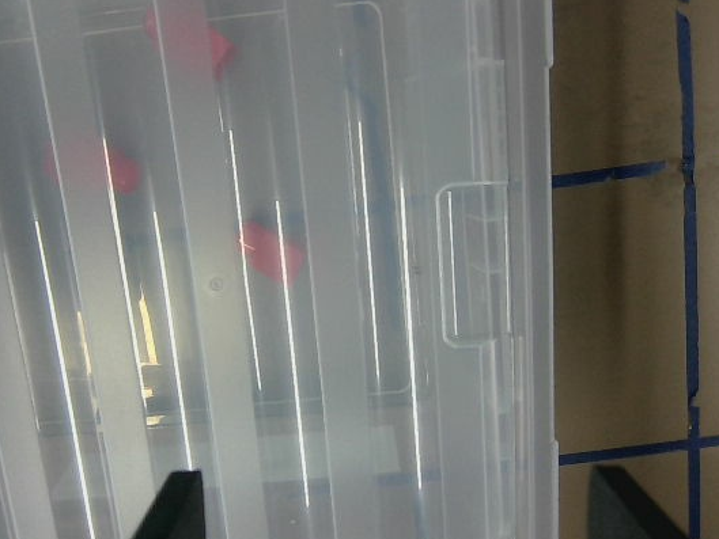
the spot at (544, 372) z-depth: 33 centimetres
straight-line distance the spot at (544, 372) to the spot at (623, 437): 26 centimetres
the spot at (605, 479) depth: 14 centimetres
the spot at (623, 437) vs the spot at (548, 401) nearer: the spot at (548, 401)
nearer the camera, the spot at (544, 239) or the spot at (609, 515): the spot at (609, 515)
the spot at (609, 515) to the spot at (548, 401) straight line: 21 centimetres
